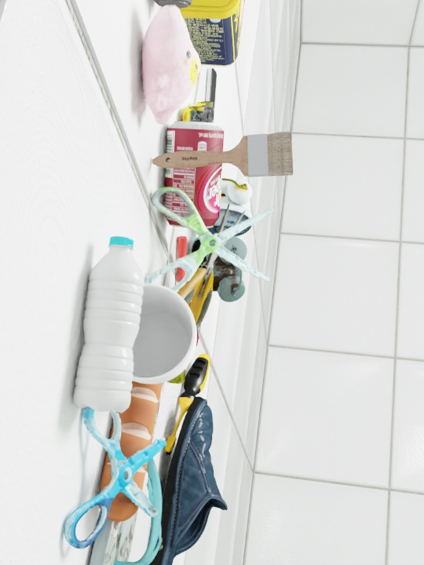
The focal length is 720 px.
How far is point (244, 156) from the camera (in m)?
0.73
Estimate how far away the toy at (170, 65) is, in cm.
67.4
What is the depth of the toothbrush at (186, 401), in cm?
101.2
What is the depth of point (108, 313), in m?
0.54
